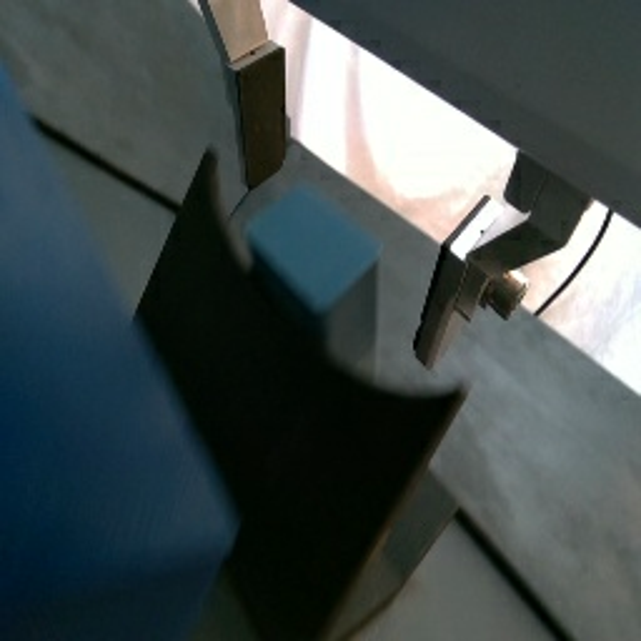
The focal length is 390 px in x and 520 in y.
**Question:** Determine whether the spot at pixel 234,41 is positioned at a distance of less than 16 cm from the camera. True or false?
**Answer:** true

**Question:** What's the distance to the spot at pixel 189,504 from the camera position?
**Answer:** Around 4.8 cm.

**Question:** Which of the spot at pixel 406,181 and the spot at pixel 316,311 is the camera farther from?
**Answer:** It's the spot at pixel 406,181.

**Question:** Distance between the spot at pixel 211,401 and the spot at pixel 284,394 please
**Answer:** approx 3.1 cm

